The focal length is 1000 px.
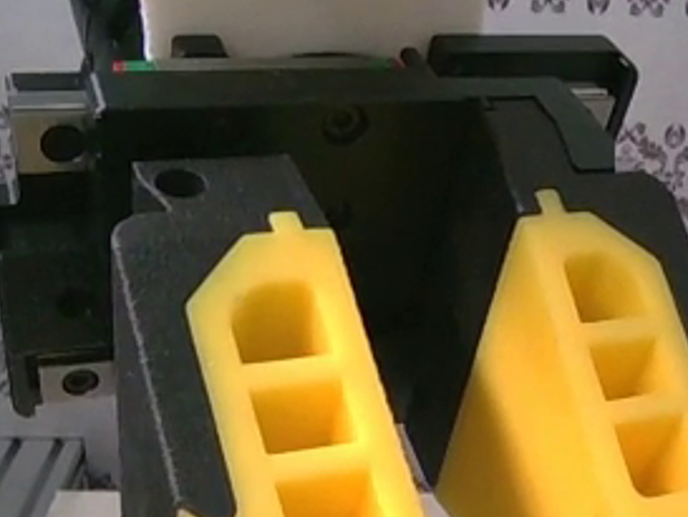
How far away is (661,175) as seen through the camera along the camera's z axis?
0.644 metres

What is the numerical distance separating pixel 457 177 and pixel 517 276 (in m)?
0.024

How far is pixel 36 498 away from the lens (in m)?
0.651

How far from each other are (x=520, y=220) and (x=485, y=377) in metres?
0.024

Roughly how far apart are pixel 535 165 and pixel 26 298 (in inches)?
2.95

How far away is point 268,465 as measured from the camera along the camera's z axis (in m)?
0.104

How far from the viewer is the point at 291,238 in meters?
0.122

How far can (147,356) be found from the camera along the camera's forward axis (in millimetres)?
108

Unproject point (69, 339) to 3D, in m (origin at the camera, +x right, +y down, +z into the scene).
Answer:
(-0.041, 0.012, 0.153)

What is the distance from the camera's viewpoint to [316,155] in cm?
14.3

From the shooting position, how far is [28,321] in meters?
0.149

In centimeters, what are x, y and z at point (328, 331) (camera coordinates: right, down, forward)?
(-0.2, 0.9, 11.5)

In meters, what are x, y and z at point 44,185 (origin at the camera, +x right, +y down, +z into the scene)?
(-0.042, -0.010, 0.145)

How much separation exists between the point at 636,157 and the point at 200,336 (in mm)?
571

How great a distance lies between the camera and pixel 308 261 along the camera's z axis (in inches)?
4.72

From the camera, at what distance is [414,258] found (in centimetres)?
15.9
